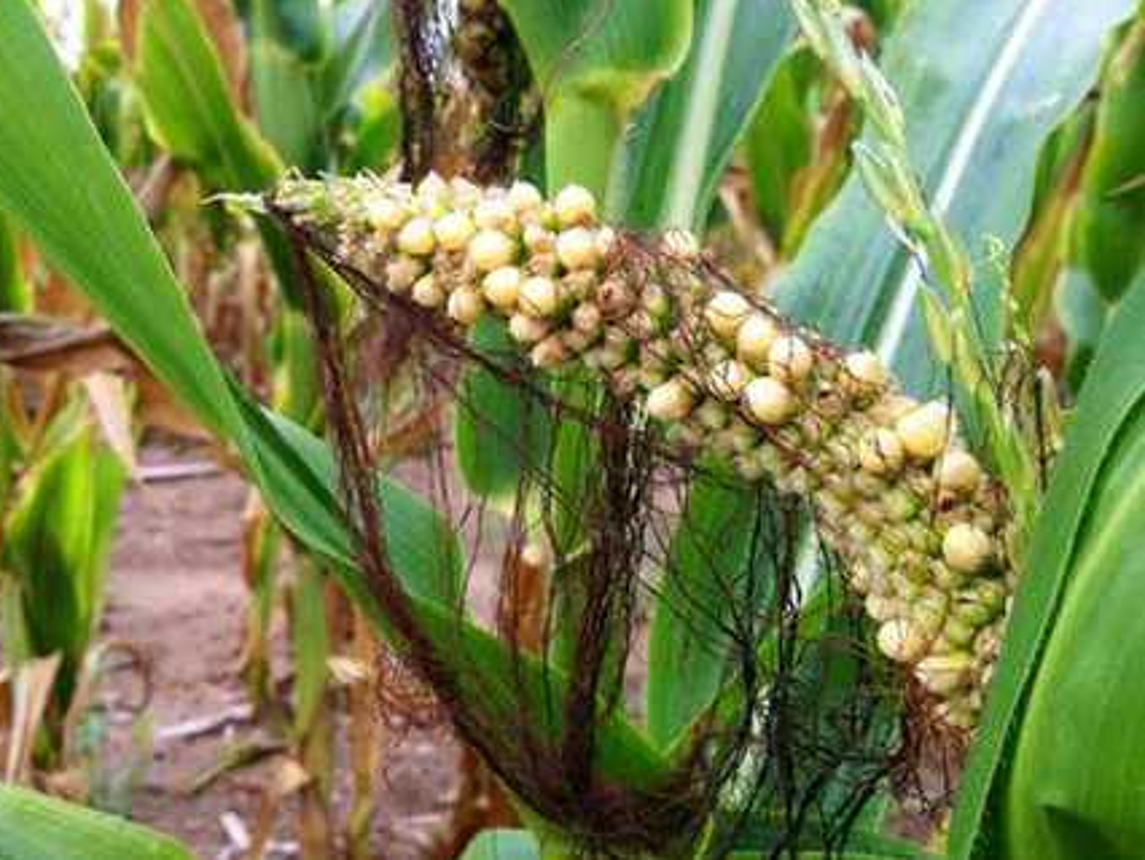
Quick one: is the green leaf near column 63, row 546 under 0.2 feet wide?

No

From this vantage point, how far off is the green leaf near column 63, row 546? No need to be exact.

Around 7 feet

